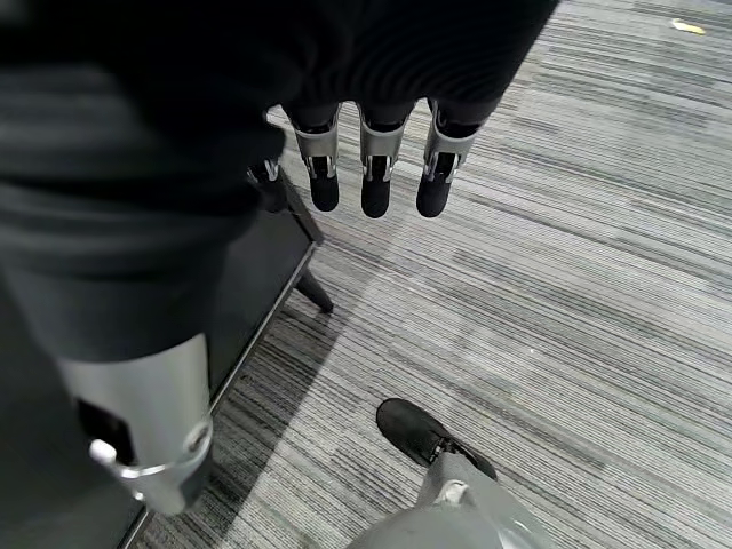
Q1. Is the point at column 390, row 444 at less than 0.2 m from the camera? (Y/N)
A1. N.

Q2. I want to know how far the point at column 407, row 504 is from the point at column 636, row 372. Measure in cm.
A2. 36.6 cm.

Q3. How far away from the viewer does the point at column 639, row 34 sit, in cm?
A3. 69.9 cm.

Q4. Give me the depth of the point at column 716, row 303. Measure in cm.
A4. 50.5 cm.

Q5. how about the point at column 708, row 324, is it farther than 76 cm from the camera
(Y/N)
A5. N.

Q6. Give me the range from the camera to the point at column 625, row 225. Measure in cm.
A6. 57.1 cm.

